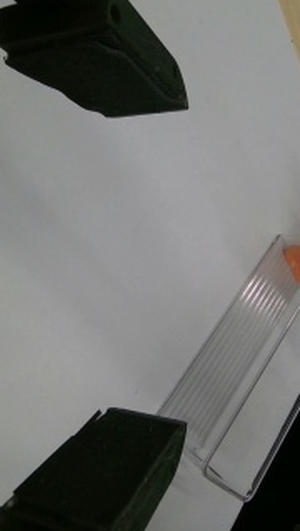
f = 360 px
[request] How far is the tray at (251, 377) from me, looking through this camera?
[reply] 33.0 cm
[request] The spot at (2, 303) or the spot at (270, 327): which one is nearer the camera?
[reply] The spot at (2, 303)
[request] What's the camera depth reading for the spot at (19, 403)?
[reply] 27.8 cm
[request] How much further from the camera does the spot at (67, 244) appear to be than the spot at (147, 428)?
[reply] 17.7 cm
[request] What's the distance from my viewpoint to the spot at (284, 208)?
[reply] 41.9 cm
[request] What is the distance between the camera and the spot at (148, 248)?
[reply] 31.7 cm
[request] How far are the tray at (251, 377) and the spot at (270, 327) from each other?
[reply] 13.6 cm
